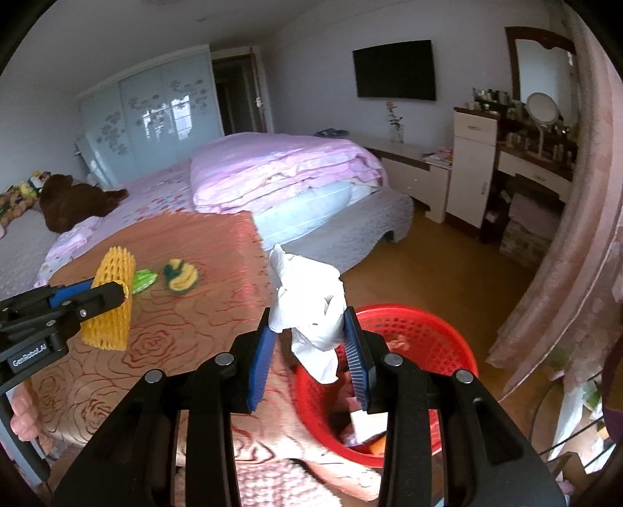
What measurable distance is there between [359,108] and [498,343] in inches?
94.14

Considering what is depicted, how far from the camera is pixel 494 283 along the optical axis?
966mm

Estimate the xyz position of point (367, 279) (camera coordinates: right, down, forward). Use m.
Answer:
(0.279, 0.107, 1.131)

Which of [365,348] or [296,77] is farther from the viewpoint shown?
[296,77]

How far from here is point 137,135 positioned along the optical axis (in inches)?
101.57

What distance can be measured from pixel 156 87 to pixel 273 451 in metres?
4.148

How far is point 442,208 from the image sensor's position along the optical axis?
1405 mm

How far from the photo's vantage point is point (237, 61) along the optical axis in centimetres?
299.5

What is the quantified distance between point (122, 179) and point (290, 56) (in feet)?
10.296

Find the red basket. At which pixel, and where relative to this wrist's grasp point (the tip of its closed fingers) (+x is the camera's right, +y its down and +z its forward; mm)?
(440, 335), offset (168, 65, 137)

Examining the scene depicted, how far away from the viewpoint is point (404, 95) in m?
1.548

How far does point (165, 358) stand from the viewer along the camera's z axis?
21.2cm

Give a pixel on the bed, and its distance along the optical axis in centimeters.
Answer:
(202, 249), 38.2 centimeters

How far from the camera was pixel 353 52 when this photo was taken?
1.674 m

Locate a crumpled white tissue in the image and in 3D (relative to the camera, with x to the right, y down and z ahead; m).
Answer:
(307, 307), at (-0.001, 0.021, 0.100)

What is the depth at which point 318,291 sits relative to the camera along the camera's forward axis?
0.104m

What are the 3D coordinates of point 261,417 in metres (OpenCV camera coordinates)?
(-0.040, 0.133, 0.164)

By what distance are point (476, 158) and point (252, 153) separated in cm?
122.7

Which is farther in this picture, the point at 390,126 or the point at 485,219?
the point at 390,126
